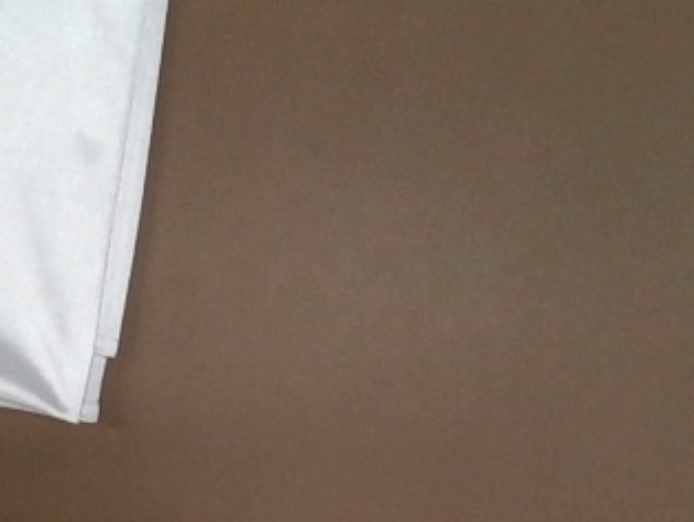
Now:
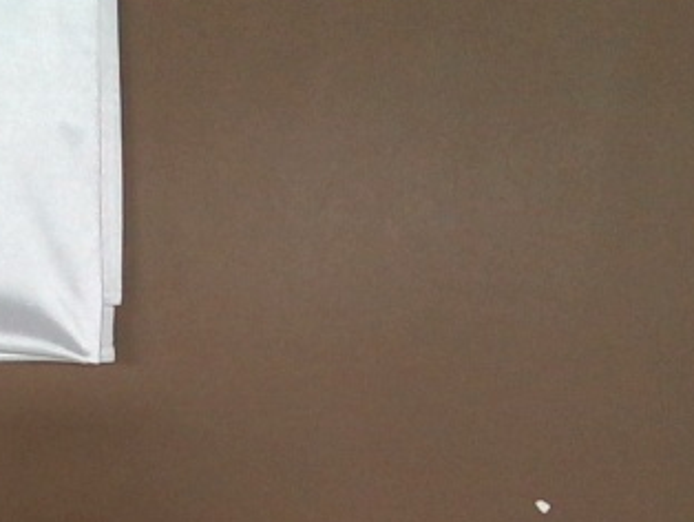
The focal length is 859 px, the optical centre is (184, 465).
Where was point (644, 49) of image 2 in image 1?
out of view
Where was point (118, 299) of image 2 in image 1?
[113, 350]
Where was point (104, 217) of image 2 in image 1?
[112, 252]
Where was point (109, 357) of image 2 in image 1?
[91, 416]
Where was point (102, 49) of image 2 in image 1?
[141, 57]
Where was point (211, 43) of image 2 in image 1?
[269, 71]
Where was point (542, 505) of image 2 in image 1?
out of view
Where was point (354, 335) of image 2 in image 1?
[383, 435]
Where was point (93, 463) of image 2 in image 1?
out of view
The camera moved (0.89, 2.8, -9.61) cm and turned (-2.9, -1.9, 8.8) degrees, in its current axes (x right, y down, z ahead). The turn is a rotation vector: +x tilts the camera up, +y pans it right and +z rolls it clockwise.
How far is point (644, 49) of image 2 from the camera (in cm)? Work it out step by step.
Same point in image 1: out of view, so can't triangulate
Depth ~ 53.9 cm
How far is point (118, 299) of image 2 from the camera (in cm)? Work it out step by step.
Same point in image 1: (113, 350)
Lens distortion: small
With the camera's turn undone = (113, 350) rotated by (2.9, 1.9, -8.8) degrees = (121, 316)
Disparity in y = 316 - 299 = 17 px
Pixels from centre = 316 - 465 = -149 px
Depth = (focal length * move down - pixels from centre * move ahead) / disparity = (859 * 2.8 - (-149) * (-9.61)) / 17 = (2405.2 - 1431.89) / 17 = 973.31 / 17 = 57.3 cm
